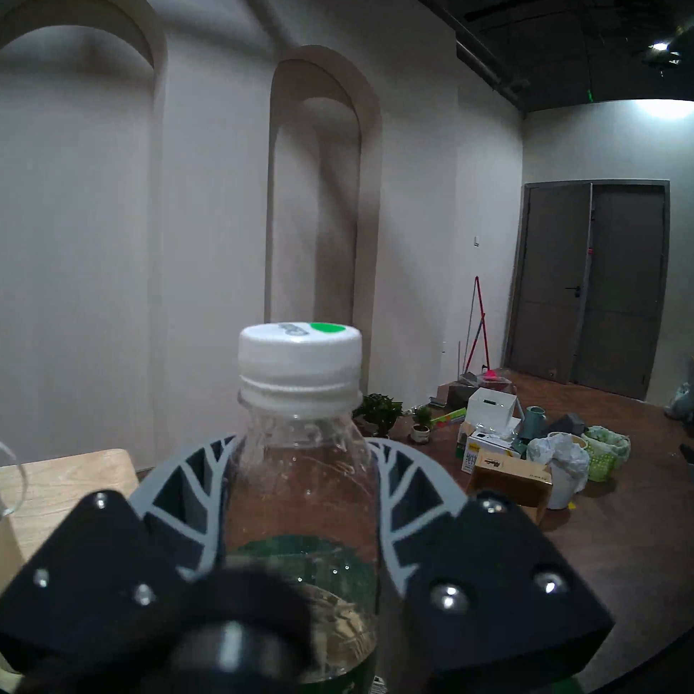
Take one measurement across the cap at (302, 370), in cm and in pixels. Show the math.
Real size ≈ 3.3 cm
Opposite edges: (237, 369), (361, 371)
Apparent size = √((361 − 237)² + (371 − 369)²) = 124 px
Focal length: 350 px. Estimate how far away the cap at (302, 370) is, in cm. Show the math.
Depth = focal length × real size ÷ apparent size = 350 × 3.3 ÷ 124 = 9.3 cm
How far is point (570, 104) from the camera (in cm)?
318.4
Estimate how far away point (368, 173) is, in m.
2.129
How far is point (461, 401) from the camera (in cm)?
257.5
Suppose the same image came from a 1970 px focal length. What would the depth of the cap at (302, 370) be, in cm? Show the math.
Depth = focal length × real size ÷ apparent size = 1970 × 3.3 ÷ 124 = 52.4 cm
